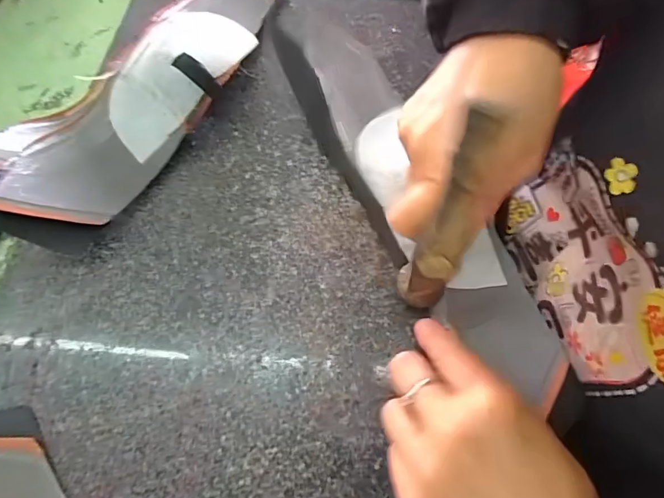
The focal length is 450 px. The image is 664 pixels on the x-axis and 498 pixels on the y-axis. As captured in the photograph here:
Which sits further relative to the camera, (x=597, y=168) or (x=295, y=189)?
(x=295, y=189)

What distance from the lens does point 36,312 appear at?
303 millimetres

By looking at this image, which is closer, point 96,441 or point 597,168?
point 597,168

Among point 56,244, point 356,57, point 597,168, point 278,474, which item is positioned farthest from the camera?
point 356,57

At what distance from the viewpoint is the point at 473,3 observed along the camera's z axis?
0.217 meters

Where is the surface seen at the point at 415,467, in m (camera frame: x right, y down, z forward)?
(0.036, 0.093, 0.197)

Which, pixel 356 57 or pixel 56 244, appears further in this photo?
pixel 356 57

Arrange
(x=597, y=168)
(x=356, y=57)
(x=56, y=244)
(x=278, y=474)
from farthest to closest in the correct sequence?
(x=356, y=57) > (x=56, y=244) > (x=278, y=474) > (x=597, y=168)

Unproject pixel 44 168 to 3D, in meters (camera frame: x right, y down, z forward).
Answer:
(-0.196, -0.055, 0.307)

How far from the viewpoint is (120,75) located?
1.074 feet

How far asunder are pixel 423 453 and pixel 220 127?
281mm

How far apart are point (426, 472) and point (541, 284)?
0.156 meters

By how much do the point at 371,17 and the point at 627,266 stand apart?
30.8cm

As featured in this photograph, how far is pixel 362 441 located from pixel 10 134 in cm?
32.3

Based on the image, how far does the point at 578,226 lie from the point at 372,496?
19.1 centimetres

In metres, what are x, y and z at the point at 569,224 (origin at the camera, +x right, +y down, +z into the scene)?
(0.145, -0.015, 0.270)

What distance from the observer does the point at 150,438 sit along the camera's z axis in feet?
0.869

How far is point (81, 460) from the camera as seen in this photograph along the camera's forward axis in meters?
0.262

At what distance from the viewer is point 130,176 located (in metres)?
0.327

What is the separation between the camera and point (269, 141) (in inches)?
13.83

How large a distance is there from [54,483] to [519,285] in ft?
0.966

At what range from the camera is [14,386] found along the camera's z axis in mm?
283

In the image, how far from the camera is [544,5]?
20.2cm
